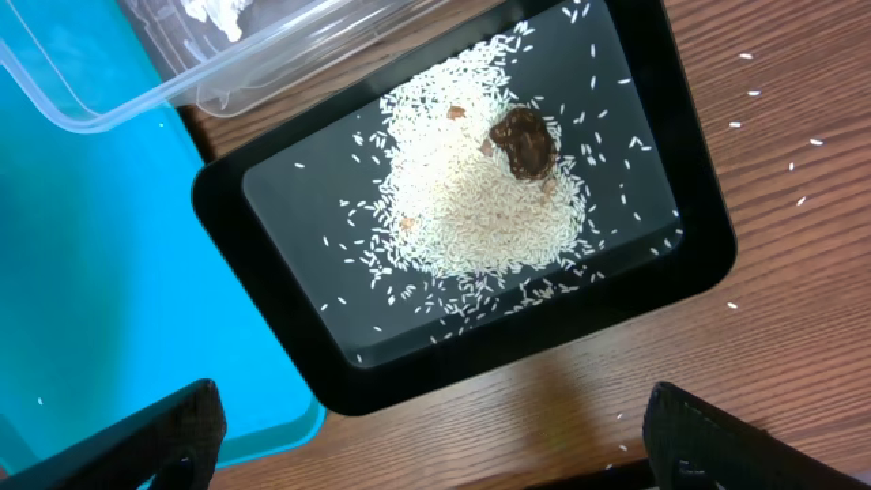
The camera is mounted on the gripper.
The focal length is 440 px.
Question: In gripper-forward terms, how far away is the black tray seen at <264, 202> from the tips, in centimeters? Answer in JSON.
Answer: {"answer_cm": 20.5}

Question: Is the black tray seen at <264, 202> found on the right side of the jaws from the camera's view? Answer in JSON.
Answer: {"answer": false}

